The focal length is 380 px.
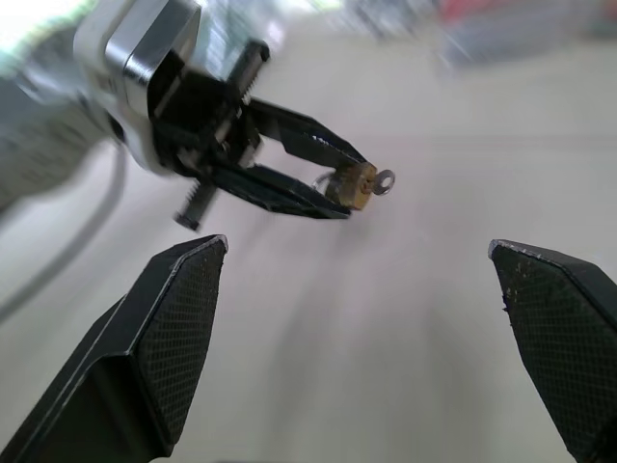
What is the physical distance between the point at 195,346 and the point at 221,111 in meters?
0.133

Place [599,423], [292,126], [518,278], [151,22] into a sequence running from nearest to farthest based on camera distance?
[599,423] → [518,278] → [151,22] → [292,126]

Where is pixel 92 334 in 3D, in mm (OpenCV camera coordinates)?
(-35, 17, 63)

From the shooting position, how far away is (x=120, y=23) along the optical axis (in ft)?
0.458

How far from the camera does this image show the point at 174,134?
0.585 feet

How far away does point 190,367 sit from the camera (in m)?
0.075

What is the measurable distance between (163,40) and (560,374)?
15.8 cm

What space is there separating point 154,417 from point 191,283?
2.5 centimetres

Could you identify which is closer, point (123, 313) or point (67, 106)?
point (123, 313)

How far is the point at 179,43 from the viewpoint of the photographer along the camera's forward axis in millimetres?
149

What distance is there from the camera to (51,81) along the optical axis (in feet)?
0.621

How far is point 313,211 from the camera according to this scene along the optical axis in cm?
18.9

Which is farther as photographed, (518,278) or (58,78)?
(58,78)

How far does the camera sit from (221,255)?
0.329 ft

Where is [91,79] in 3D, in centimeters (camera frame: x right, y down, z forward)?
(-8.5, -6.1, 15.2)

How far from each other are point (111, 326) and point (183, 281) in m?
0.015

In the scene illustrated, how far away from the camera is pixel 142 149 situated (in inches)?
7.52

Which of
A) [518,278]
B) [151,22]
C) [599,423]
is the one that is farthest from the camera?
[151,22]

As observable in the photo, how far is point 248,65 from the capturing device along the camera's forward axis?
195 mm

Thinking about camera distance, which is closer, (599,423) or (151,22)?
(599,423)

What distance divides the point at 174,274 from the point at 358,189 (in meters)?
0.134

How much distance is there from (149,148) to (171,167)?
0.056 ft

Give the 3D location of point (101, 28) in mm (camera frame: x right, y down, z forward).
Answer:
(-74, -75, 139)
